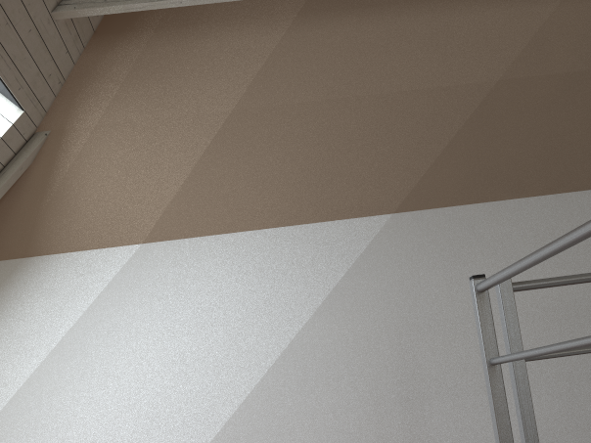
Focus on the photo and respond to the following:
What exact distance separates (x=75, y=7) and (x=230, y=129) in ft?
2.51

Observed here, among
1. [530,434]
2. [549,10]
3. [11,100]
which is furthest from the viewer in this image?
[549,10]

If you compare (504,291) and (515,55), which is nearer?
(504,291)

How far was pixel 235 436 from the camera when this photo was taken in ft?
10.6

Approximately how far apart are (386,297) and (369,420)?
1.60 ft

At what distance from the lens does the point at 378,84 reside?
10.7 ft

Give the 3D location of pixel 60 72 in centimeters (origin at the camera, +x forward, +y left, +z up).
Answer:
(302, 82, 51)

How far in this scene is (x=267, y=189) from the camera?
11.0 feet

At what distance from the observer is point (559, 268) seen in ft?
11.4

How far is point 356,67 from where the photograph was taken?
3215 mm

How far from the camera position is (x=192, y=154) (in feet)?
10.7

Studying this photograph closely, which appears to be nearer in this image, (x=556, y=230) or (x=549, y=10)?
(x=549, y=10)

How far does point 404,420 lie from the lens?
10.8ft

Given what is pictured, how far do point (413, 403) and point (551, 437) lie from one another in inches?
21.8

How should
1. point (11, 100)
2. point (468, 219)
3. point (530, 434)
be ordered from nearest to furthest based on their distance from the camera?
point (530, 434)
point (11, 100)
point (468, 219)

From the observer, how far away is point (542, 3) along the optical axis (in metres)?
3.21

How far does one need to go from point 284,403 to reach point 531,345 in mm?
1003

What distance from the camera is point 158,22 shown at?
306 cm

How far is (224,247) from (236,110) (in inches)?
21.7

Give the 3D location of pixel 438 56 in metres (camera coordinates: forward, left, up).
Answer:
(3.24, -0.53, 0.61)

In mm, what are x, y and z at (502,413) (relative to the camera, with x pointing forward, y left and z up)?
(1901, -461, -428)

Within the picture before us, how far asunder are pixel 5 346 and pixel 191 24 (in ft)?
4.60

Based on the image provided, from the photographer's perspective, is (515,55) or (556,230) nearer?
(515,55)
